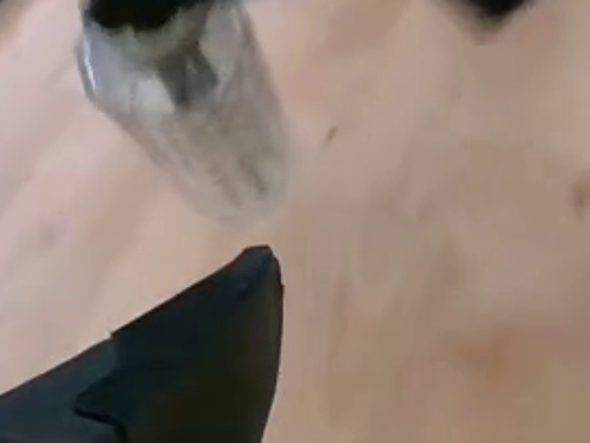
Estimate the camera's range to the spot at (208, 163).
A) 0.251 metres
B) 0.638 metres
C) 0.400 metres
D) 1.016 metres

A) 0.251 metres

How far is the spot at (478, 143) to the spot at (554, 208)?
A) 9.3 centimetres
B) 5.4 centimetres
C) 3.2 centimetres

B) 5.4 centimetres

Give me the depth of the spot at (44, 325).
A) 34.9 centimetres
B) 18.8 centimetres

A) 34.9 centimetres

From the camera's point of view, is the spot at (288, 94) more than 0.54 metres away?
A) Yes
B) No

B) No

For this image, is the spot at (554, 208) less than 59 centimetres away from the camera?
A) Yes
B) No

A) Yes

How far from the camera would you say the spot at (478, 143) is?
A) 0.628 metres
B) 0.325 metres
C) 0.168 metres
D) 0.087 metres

B) 0.325 metres

